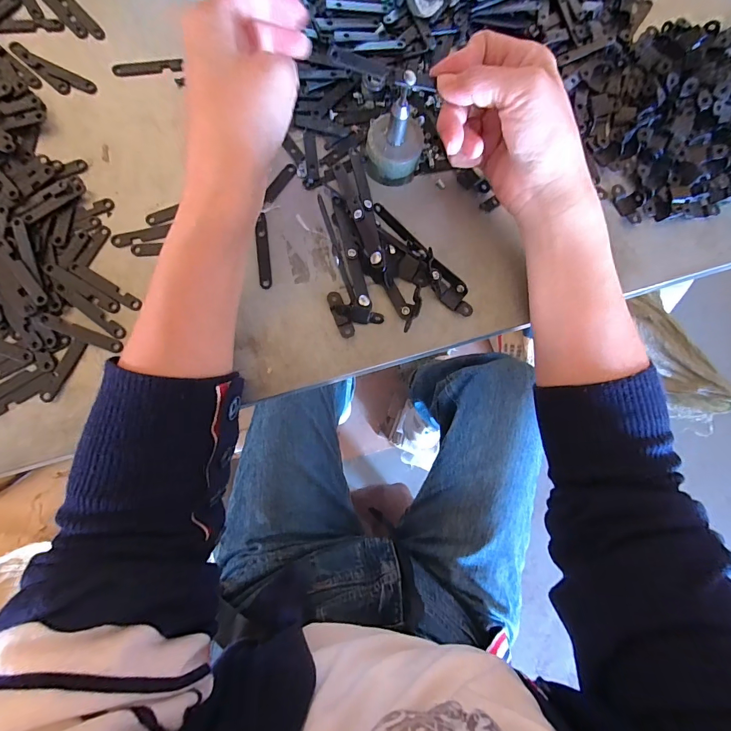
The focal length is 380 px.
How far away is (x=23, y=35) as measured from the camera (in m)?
0.27

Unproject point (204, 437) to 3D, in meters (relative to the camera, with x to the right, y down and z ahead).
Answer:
(-0.090, 0.040, 0.211)

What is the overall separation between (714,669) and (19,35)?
573mm

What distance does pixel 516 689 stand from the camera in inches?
8.33

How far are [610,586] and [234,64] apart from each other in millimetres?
351

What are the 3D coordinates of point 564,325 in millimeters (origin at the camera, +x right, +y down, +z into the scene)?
(131, -26, 248)

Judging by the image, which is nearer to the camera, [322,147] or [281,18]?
[281,18]

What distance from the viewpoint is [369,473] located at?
1.07 m

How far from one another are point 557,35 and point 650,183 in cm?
13.8

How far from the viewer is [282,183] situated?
0.28 m

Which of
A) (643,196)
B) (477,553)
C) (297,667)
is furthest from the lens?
(477,553)

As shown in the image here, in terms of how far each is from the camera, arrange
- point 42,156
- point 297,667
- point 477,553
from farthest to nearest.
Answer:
point 477,553 > point 42,156 > point 297,667

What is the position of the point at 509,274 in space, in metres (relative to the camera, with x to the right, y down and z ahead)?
(0.107, -0.067, 0.279)

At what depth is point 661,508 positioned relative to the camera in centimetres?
22.9

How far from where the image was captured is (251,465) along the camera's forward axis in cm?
50.5

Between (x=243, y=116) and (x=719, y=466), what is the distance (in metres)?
1.88

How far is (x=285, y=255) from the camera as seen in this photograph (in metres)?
0.27

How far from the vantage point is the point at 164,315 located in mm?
189

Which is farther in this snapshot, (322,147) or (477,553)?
(477,553)

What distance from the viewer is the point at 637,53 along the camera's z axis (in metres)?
0.30

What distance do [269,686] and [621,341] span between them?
29.0 cm

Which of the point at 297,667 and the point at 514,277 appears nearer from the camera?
the point at 297,667

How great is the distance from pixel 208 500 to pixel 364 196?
22.3 centimetres
